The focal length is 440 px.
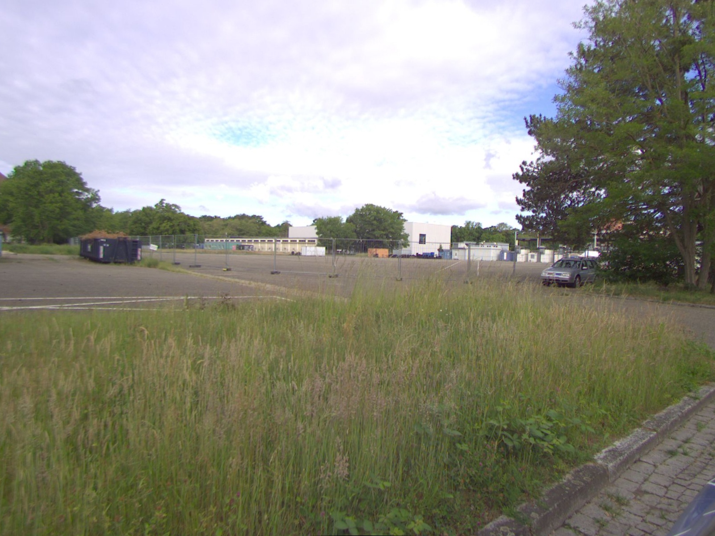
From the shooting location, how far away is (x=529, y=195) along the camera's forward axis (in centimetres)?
2662

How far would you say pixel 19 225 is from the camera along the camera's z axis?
64.6m

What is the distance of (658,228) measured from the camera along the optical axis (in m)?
20.9

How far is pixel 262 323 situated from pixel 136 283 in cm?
1065

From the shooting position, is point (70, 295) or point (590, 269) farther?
point (590, 269)

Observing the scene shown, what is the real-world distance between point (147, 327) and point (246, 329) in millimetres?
1196

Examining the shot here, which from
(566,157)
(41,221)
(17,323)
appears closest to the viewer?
(17,323)

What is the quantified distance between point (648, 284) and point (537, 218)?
9.57 meters

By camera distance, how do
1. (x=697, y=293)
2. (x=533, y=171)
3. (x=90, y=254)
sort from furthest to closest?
1. (x=90, y=254)
2. (x=533, y=171)
3. (x=697, y=293)

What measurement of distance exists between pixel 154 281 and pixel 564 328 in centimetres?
1425

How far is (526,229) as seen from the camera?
1075 inches

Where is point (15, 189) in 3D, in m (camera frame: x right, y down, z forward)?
(-48.17, -10.66, 63.44)

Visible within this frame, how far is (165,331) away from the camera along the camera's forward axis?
14.5 ft

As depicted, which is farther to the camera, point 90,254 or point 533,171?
point 90,254

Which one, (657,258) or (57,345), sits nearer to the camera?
(57,345)

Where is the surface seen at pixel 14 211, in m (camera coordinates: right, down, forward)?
(-55.23, -8.79, 72.53)

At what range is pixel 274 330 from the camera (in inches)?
236

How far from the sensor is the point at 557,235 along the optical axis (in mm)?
26542

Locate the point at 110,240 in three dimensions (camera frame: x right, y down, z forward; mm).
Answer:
(-15384, -1671, 27927)

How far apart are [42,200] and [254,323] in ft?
239

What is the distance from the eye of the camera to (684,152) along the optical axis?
14.9 m

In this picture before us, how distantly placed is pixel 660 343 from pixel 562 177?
22.8 m

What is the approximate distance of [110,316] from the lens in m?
5.91
